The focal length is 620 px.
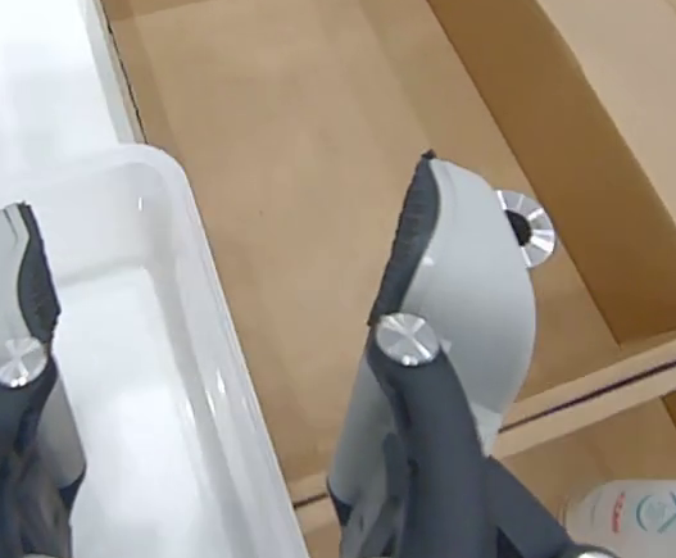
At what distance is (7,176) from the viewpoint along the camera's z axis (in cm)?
29.5

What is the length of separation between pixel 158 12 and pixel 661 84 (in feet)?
0.950

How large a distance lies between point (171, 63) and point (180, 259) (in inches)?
6.48

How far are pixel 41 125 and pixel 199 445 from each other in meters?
0.188

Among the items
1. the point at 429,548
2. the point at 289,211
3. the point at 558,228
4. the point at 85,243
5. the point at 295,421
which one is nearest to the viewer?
the point at 429,548

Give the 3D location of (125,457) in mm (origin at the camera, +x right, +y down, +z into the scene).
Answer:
(-98, 81, 273)

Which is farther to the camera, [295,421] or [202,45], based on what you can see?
[202,45]

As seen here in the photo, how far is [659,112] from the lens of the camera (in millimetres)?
334

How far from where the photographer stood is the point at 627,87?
0.323 m

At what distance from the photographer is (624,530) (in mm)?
264

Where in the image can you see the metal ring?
(527, 234)

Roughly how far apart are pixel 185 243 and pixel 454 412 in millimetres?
145

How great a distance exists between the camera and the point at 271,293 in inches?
12.08

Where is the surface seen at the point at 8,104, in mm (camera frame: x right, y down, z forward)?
(-184, -94, 306)

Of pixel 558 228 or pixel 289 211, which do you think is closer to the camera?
pixel 289 211

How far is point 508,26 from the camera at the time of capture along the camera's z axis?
33.6 centimetres

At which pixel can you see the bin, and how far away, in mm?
[155,321], 290 mm

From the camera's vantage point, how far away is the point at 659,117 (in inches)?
13.03

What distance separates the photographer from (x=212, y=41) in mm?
341
